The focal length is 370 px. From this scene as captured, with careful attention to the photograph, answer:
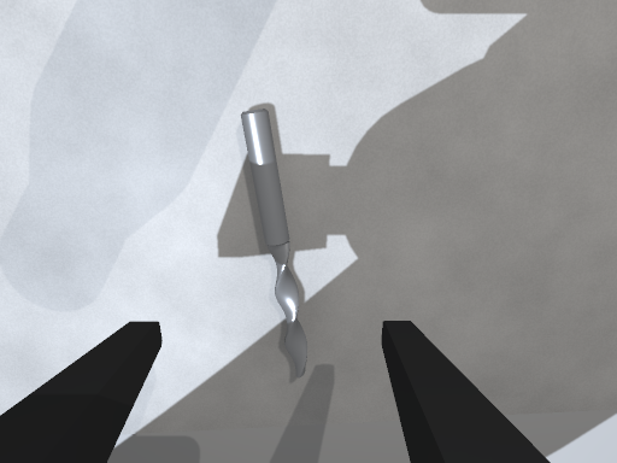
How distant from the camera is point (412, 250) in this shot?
145 millimetres

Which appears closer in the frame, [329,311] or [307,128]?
[307,128]

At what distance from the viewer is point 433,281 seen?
0.15 meters

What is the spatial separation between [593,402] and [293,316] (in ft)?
0.47

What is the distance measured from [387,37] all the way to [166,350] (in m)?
0.15

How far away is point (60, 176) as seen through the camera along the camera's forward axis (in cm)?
13.8

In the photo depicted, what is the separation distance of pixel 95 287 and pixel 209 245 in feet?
0.17

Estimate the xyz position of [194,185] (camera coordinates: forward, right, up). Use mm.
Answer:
(138, -43, 18)

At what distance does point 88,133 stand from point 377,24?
4.27 inches

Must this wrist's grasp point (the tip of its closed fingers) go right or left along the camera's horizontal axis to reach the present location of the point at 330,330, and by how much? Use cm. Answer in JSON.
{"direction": "right", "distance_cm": 2.0}

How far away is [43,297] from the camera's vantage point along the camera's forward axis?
15.5 cm

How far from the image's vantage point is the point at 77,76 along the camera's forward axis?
0.13 meters

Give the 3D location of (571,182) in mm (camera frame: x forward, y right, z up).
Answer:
(135, 97, 18)

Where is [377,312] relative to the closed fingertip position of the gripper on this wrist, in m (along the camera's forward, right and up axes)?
(0.047, 0.040, -0.005)

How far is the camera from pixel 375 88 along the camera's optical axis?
0.414 feet

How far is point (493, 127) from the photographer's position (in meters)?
0.13

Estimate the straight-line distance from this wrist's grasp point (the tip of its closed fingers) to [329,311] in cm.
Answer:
5.1

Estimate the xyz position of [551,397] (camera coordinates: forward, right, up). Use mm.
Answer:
(167, 111, -76)

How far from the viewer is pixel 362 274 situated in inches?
5.86

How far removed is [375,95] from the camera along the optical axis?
12.7 cm

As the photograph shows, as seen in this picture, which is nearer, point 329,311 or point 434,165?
point 434,165

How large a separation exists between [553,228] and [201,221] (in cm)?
13.6

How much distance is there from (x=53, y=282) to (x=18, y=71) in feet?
0.27
